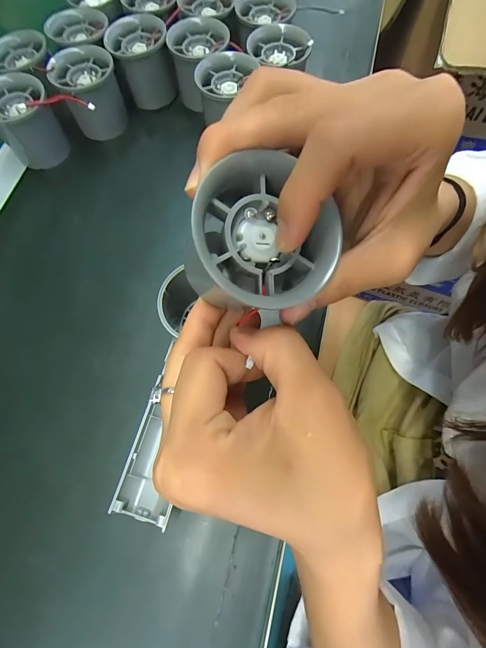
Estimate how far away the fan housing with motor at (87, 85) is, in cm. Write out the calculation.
Edges: (74, 46), (100, 141)
True span ≈ 9.1 cm
Span in pixels = sqrt((100 - 74)^2 + (141 - 46)^2) = 98 px
Focal length ≈ 320 px
Distance = focal length * true span / span in pixels = 320 * 9.1 / 98 = 29.7 cm
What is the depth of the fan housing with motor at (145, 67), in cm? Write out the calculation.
Edges: (124, 16), (170, 103)
True span ≈ 9.6 cm
Span in pixels = sqrt((170 - 124)^2 + (103 - 16)^2) = 98 px
Distance = focal length * true span / span in pixels = 320 * 9.6 / 98 = 31.3 cm
